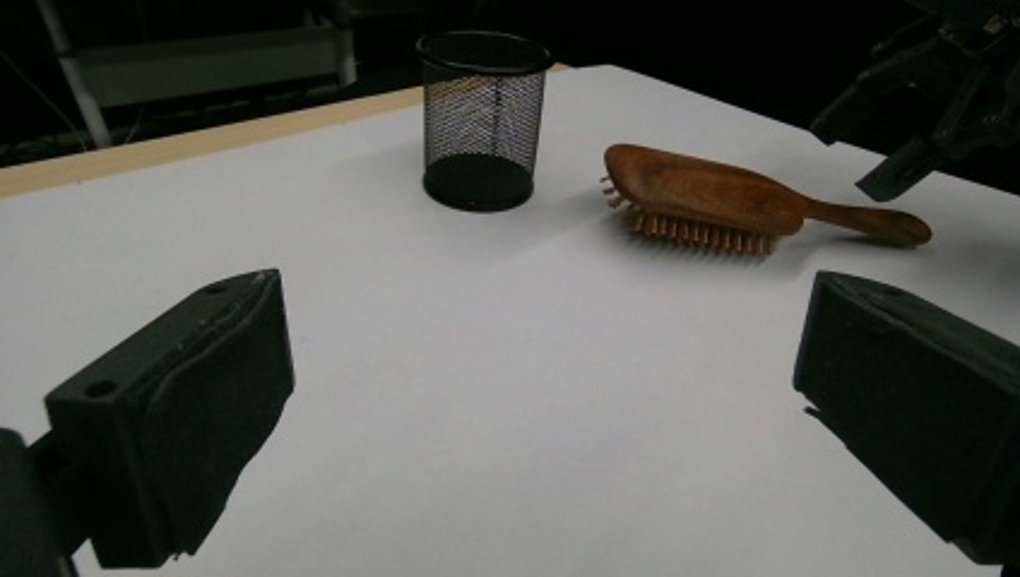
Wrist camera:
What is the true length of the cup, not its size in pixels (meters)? 0.127
